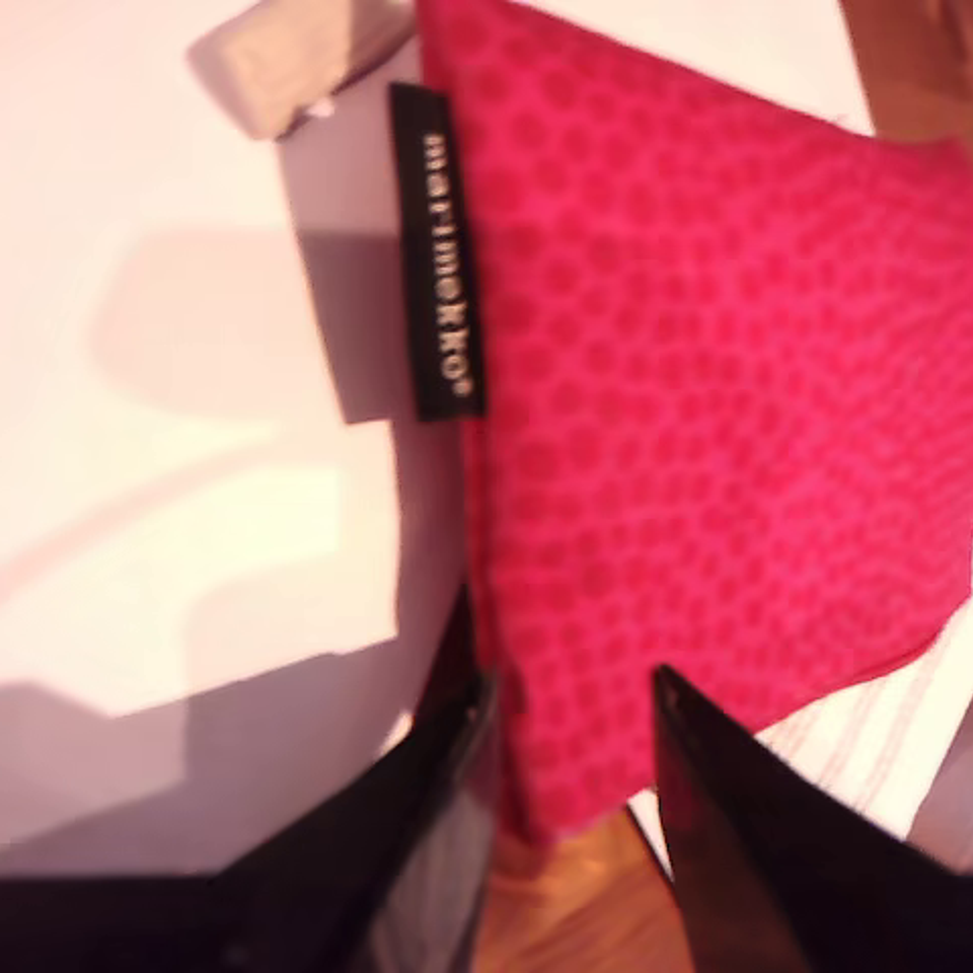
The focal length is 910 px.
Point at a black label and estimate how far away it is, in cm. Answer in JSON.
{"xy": [438, 256], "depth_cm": 13.9}
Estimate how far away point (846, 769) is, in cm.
27.0
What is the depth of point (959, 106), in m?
0.345
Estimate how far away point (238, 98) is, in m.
0.141
